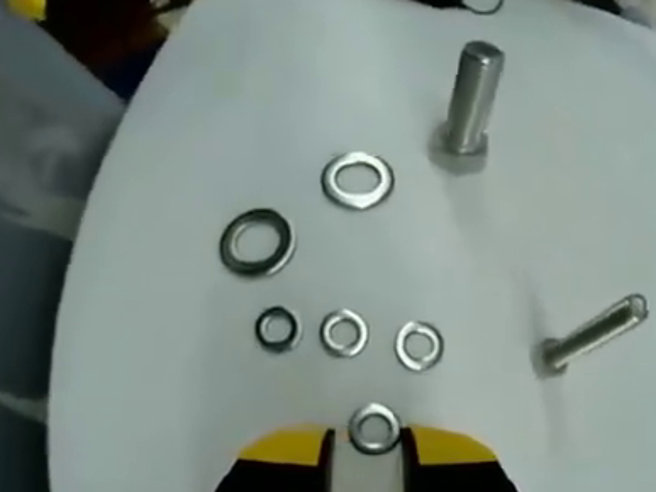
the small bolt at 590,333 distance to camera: 9.1cm
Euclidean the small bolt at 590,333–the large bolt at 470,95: 11.1cm
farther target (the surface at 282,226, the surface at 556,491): The surface at 282,226
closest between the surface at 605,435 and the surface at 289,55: The surface at 605,435
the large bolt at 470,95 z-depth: 14.2cm
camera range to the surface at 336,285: 15.0cm
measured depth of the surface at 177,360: 13.8cm
